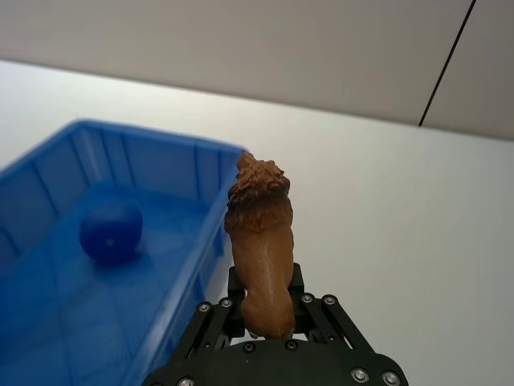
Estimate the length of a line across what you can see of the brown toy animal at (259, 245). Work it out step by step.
Physical span ~ 3.0 cm
Endpoints: (232, 246), (292, 244)
Apparent span = sqrt((292 - 232)**2 + (246 - 244)**2) = 60 px
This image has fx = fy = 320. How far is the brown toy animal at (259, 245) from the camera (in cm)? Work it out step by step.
Distance from the camera = focal length * physical span / apparent span = 320 * 3.0 / 60 = 16.0 cm
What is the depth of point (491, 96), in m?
0.451
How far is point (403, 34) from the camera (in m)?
0.427
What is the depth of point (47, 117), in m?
0.447
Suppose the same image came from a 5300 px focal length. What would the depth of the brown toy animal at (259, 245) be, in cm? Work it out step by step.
Distance from the camera = focal length * physical span / apparent span = 5300 * 3.0 / 60 = 265.0 cm
